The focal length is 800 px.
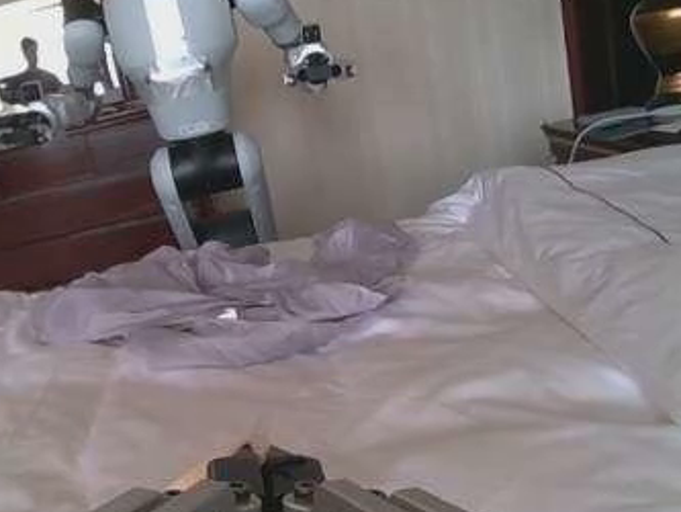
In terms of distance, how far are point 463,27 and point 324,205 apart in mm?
937

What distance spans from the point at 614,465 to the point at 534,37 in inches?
123.76

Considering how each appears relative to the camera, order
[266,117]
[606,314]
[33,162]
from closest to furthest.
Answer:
1. [606,314]
2. [33,162]
3. [266,117]

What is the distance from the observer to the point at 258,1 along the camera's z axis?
1.807 meters

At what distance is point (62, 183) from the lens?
2940 millimetres

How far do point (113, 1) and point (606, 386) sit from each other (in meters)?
1.447

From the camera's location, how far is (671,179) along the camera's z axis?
1269 millimetres

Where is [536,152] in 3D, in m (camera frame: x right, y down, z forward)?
(0.832, -0.444, 3.647)

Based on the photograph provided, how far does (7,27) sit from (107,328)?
2.511 metres

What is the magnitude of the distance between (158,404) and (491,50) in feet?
9.637

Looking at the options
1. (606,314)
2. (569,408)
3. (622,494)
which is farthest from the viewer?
(606,314)

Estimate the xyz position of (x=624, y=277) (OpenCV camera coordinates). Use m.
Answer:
(0.295, 0.024, 0.896)

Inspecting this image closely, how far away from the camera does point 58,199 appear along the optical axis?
294.9cm

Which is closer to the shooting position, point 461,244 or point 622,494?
point 622,494

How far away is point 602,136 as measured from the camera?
6.744 feet

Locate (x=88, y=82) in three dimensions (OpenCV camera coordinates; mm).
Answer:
(-626, -433, 1946)

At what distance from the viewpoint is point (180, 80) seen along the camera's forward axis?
70.61 inches

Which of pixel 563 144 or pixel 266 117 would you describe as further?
pixel 266 117

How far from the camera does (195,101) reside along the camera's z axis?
1842 mm

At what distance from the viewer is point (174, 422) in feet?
2.777

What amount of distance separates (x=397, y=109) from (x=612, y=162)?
2170 millimetres

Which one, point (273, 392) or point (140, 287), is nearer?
point (273, 392)

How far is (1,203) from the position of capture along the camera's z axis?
291.0cm
